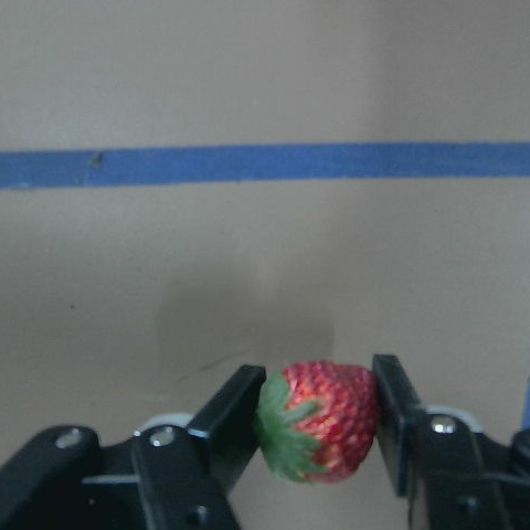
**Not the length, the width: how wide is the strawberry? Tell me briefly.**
Probably around 3.1 cm.

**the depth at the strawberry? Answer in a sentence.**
It's about 12.1 cm away.

